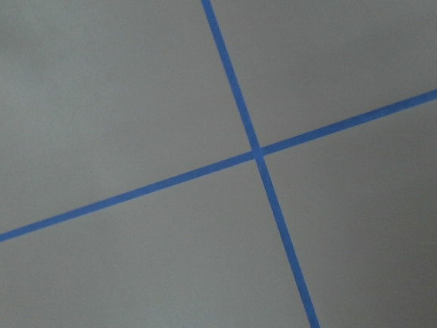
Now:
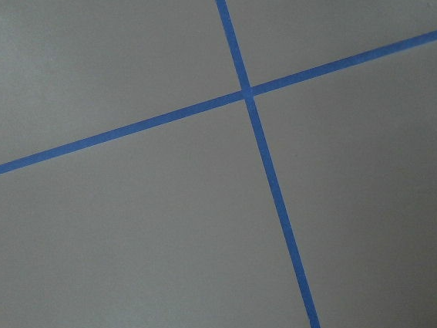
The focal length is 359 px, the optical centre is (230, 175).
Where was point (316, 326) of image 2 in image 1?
out of view
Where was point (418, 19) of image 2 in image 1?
[425, 76]
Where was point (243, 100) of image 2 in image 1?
[254, 160]
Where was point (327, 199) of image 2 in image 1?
[338, 253]
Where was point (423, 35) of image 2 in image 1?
[431, 91]
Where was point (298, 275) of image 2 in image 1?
[311, 324]
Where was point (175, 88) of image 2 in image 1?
[192, 150]
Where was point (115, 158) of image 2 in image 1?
[142, 214]
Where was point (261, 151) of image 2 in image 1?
[273, 207]
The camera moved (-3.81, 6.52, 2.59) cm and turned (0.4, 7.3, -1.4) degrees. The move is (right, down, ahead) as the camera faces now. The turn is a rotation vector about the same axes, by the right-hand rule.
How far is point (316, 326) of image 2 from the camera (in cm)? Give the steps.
Match in image 1: out of view, so can't triangulate
Estimated depth ≈ 38.4 cm
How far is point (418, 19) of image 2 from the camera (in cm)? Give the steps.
Match in image 1: (425, 76)
Lens distortion: small
Without the rotation = (425, 76) rotated by (-0.4, -7.3, 1.4) degrees = (371, 88)
Parallax in y = 88 - 19 = 69 px
Pixels from centre = 88 - 175 = -87 px
Depth = (focal length · move down - pixels from centre · move ahead) / parallax = (359 · 6.52 - (-87) · 2.59) / 69 = (2340.68 - (-225.33)) / 69 = 2566.01 / 69 = 37.2 cm
